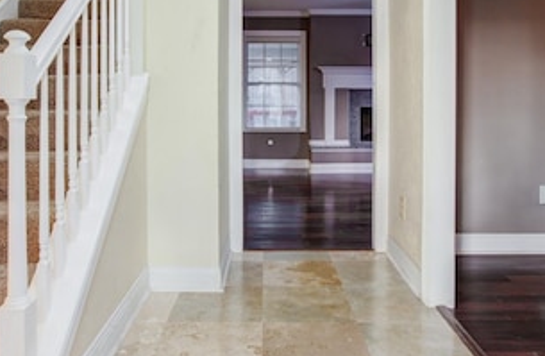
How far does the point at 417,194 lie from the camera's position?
2.84 meters

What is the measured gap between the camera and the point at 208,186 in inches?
112

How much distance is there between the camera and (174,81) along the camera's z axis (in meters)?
2.77

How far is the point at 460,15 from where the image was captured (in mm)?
3475

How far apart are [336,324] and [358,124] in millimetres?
5761

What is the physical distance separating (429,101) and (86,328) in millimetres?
1850

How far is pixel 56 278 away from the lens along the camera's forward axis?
5.81 ft

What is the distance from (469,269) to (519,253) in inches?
20.8

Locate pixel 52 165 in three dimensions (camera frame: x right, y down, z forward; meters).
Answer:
(-0.94, -0.06, 2.23)

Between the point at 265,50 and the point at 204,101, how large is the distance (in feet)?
17.7

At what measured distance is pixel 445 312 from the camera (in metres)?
2.61

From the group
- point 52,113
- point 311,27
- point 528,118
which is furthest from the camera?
point 311,27

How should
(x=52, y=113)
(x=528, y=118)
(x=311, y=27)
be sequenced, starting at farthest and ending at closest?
(x=311, y=27), (x=528, y=118), (x=52, y=113)

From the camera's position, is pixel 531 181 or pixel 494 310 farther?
pixel 531 181

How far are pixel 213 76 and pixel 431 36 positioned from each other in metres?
1.16

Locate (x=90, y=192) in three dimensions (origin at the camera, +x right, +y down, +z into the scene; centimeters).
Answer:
(-73, 5, 210)

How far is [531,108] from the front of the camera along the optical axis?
3.54 m

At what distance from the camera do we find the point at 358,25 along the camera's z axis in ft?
25.5

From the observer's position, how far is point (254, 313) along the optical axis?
8.57ft

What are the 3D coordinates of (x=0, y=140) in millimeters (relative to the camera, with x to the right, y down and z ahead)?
(-1261, -183, 2394)

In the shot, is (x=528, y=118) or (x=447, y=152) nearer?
(x=447, y=152)

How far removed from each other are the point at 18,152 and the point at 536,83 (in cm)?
333

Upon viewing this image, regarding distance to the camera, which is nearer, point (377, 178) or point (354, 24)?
point (377, 178)
